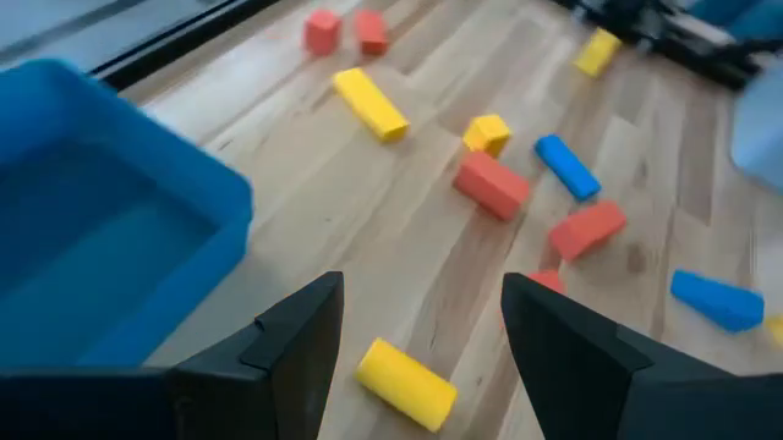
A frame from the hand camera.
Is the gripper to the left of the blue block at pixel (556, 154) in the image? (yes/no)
Yes
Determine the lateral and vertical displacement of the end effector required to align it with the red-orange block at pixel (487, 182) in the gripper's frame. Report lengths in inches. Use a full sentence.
The in-plane displacement from the gripper axis to the red-orange block at pixel (487, 182) amounts to 2.7 inches right and 1.1 inches down.
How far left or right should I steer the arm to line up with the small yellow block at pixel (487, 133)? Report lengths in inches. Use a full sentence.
The lateral shift required before the jaws line up with the small yellow block at pixel (487, 133) is 3.0 inches right.
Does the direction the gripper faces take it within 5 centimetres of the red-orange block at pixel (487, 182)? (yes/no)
No
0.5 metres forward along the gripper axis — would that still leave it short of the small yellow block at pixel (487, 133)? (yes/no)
No
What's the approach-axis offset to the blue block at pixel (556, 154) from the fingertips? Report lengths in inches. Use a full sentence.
Along the tool axis, the blue block at pixel (556, 154) sits beyond the tool tip by 12.1 inches.
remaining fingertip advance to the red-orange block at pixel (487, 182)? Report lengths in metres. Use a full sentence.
Measured along the approach axis, the fingertips are short of the red-orange block at pixel (487, 182) by 0.239 metres.
